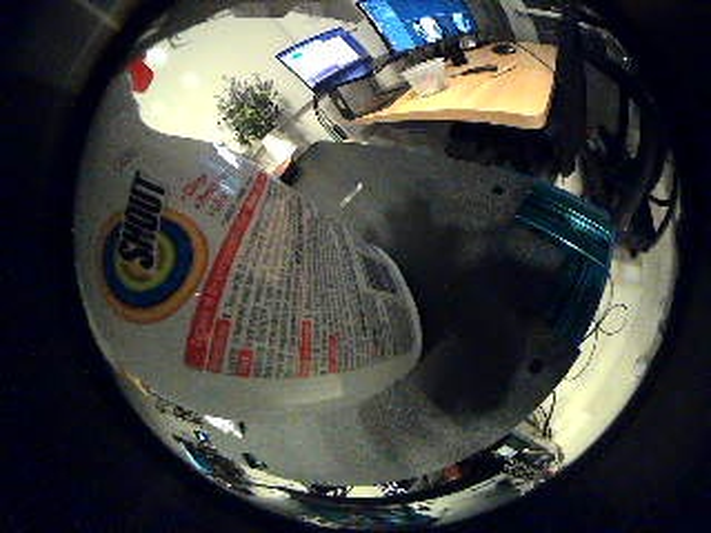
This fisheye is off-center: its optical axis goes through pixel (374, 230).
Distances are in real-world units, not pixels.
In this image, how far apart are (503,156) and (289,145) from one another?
35.46 inches

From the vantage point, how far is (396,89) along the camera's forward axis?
1.823 feet

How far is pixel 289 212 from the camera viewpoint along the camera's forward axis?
79 mm

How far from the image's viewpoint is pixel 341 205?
23.5 centimetres

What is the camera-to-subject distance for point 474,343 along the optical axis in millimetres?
77

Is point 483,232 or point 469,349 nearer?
point 469,349

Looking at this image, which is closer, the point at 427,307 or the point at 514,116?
the point at 427,307

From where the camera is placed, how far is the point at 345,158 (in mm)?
333

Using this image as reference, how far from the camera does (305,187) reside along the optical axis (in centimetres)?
36.7

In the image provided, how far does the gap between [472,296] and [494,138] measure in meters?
0.780

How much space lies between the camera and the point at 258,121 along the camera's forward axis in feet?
1.465

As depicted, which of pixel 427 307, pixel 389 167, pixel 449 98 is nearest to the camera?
pixel 427 307

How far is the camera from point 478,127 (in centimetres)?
62.2

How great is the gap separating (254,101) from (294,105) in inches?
8.92

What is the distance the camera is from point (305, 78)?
44.4cm

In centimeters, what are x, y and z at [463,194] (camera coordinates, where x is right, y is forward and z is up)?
(7.6, 13.9, 2.7)

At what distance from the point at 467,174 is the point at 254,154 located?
81.9 cm

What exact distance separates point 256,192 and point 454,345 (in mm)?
138

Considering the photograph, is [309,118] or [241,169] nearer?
[241,169]

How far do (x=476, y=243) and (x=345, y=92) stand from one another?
0.785 m

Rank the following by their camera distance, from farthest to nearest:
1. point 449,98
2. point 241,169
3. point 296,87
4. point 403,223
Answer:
point 296,87
point 449,98
point 403,223
point 241,169

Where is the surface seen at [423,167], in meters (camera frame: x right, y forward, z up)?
(0.053, 0.187, 0.067)

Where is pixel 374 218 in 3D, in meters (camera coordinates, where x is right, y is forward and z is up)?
(-0.004, 0.183, 0.007)
